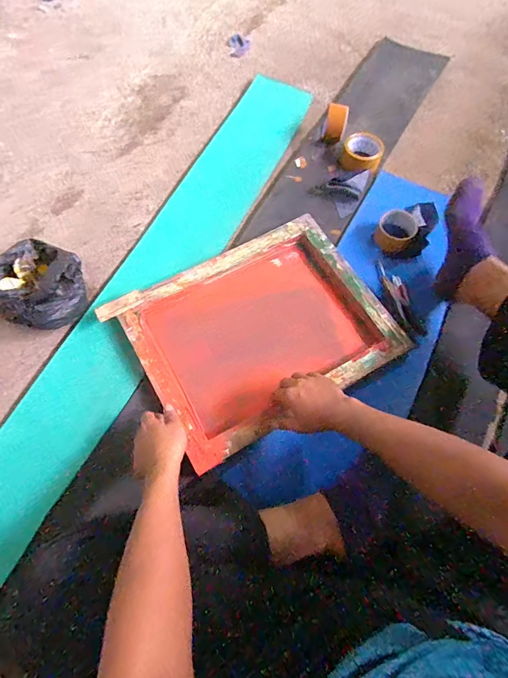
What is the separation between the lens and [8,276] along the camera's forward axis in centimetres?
72.2

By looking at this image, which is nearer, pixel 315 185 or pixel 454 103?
pixel 315 185

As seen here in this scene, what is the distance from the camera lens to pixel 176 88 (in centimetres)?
103.2

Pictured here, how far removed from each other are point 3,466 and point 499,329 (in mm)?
863

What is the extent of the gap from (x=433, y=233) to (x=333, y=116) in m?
0.364

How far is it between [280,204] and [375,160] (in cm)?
24.5

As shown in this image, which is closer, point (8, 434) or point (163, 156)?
point (8, 434)

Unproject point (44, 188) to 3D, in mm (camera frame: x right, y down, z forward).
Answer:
(-499, -359, 911)

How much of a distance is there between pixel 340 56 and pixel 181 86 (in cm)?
46.0

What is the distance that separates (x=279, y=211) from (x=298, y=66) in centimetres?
55.6

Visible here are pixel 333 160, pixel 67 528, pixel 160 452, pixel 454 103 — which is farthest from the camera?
pixel 454 103

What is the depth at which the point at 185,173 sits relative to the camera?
93.0cm

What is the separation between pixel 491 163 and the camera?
97.0cm

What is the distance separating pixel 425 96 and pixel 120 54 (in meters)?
0.850

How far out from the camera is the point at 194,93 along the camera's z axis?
1.035m

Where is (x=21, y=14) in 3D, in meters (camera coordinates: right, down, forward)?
(-0.682, -0.949, 1.117)

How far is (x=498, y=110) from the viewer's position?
0.954m

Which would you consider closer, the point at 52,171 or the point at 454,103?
the point at 52,171

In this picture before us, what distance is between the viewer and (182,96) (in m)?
1.026

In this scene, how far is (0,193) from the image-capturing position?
89.3cm

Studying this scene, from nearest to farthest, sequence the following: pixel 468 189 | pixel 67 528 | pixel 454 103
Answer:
pixel 67 528, pixel 468 189, pixel 454 103

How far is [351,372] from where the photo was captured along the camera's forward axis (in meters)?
0.705

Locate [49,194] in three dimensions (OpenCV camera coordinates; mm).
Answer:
(-486, -343, 907)
